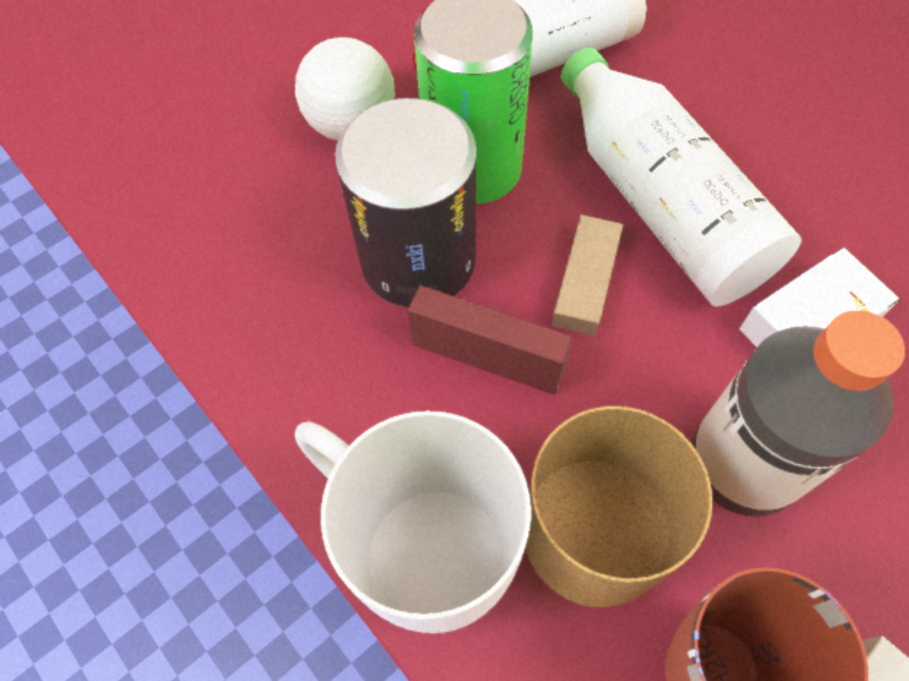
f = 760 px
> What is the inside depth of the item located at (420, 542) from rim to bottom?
9.8 cm
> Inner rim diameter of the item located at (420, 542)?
8.3 cm
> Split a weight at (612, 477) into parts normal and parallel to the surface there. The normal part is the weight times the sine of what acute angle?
90°
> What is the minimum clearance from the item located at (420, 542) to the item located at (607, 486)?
0.4 cm
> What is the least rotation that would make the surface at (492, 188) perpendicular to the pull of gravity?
90°
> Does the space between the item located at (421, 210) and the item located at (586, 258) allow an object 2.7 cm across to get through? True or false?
true
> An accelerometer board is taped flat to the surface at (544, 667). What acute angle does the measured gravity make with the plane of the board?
90°
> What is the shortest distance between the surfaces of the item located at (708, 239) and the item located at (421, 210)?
9.5 cm
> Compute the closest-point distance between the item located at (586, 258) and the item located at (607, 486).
8.0 cm
